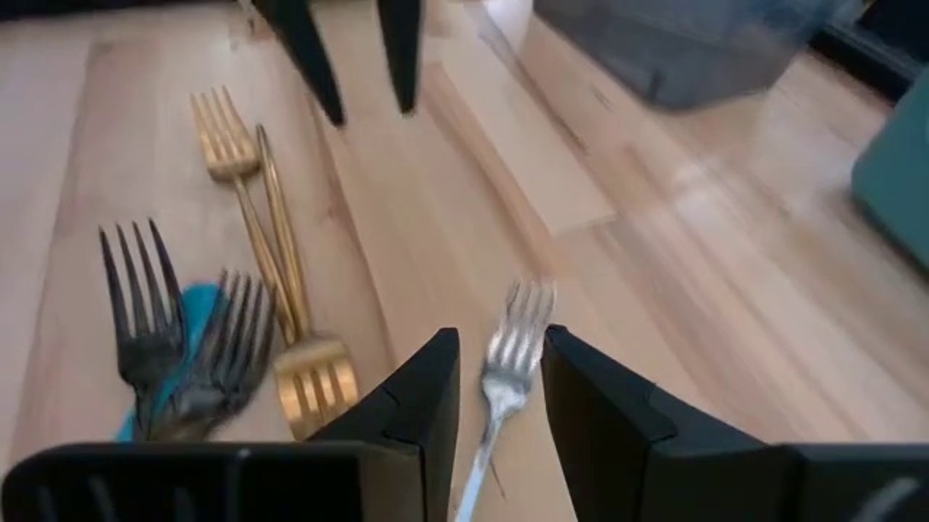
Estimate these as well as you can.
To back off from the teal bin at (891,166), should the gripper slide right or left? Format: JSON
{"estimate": "left"}
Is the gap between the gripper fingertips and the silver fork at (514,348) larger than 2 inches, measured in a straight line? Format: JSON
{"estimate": true}
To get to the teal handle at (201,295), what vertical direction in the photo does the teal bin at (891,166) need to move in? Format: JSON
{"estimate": "down"}
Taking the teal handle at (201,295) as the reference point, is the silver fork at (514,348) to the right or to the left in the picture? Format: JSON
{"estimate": "right"}
